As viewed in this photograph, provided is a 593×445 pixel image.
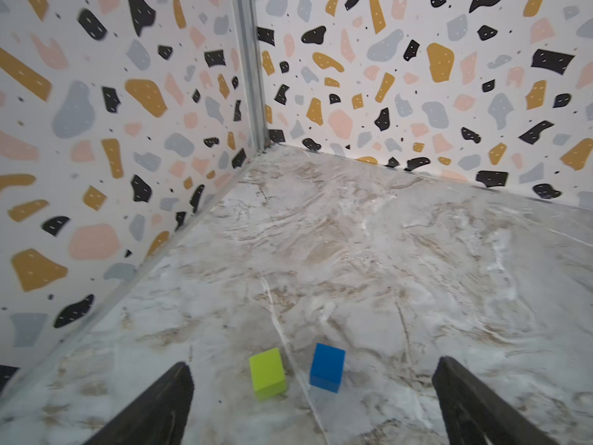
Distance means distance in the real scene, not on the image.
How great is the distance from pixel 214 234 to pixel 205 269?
6.6cm

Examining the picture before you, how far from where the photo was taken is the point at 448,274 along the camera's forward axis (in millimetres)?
335

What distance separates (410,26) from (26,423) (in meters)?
0.680

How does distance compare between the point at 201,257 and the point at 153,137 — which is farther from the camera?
the point at 153,137

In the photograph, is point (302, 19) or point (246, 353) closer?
point (246, 353)

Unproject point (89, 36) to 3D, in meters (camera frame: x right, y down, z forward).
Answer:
(-0.238, -0.201, 0.316)

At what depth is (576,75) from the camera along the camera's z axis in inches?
14.55

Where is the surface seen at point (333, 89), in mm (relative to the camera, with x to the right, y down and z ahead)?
(78, -258, 530)

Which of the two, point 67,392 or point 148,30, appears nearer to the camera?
point 67,392

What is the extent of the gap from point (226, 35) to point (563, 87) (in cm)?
58.5

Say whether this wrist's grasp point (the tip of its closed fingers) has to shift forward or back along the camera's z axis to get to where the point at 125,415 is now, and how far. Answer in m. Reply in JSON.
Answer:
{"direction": "back", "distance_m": 0.024}

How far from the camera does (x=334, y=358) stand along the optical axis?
0.779 feet

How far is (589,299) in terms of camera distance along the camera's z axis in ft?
0.982

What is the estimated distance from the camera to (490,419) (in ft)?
0.201

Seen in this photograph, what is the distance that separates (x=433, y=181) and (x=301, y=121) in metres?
0.320

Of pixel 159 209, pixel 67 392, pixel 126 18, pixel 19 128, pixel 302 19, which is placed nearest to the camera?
pixel 67 392

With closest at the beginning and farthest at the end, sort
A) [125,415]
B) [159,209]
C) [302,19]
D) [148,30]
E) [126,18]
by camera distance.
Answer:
[125,415]
[126,18]
[148,30]
[159,209]
[302,19]

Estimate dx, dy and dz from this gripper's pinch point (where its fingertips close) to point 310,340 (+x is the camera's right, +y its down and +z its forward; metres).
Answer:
(0.012, 0.072, 0.189)

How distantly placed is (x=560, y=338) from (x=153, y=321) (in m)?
0.484

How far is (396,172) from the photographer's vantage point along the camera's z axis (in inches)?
20.55

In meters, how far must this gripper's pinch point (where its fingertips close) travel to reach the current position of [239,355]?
0.210

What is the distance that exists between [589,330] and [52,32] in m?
0.679

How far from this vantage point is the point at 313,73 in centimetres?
52.6

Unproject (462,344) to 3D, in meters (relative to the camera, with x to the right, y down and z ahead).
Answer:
(0.191, 0.131, 0.268)

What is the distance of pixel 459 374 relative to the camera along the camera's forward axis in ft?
0.248

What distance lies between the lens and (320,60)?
1.663 feet

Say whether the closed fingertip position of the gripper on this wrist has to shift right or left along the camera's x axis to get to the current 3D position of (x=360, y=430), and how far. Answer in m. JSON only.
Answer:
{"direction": "right", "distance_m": 0.054}
